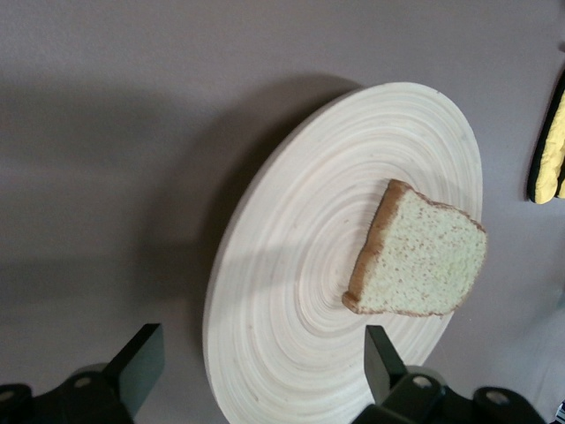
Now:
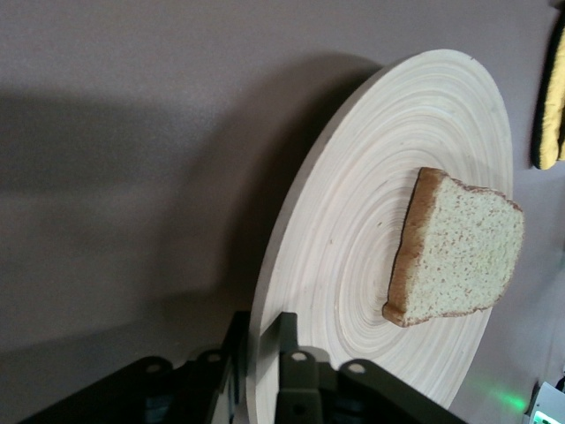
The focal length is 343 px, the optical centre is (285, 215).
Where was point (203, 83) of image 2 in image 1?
[206, 87]
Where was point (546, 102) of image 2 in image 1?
[547, 140]
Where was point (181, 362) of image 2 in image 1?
[160, 297]
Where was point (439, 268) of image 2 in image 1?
[397, 269]
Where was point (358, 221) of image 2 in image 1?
[325, 214]
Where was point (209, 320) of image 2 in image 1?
[187, 270]
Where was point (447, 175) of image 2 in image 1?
[411, 188]
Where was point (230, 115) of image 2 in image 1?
[225, 113]
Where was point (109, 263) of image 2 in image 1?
[117, 209]
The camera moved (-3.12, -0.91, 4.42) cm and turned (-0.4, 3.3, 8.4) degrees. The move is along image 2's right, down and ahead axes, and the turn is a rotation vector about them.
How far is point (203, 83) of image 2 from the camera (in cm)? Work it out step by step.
Match in image 1: (206, 87)
Lens distortion: small
With the camera's turn undone = (206, 87) rotated by (0.4, -3.3, -8.4) degrees = (166, 97)
Shift in x = 166 - 203 = -37 px
Pixels from centre = 166 - 285 = -119 px
Depth = (focal length × move right - pixels from centre × move ahead) / shift = (343 × (-3.12) - (-119) × 4.42) / (-37) = (-1070.16 - (-525.98)) / (-37) = -544.18 / (-37) = 14.7 cm
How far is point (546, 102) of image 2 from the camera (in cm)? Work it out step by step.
Match in image 1: (547, 140)
Lens distortion: small
With the camera's turn undone = (547, 140) rotated by (0.4, -3.3, -8.4) degrees = (504, 106)
Shift in x = 504 - 546 = -42 px
Pixels from centre = 504 - 285 = 219 px
Depth = (focal length × move right - pixels from centre × move ahead) / shift = (343 × (-3.12) - 219 × 4.42) / (-42) = (-1070.16 - 967.98) / (-42) = -2038.14 / (-42) = 48.5 cm
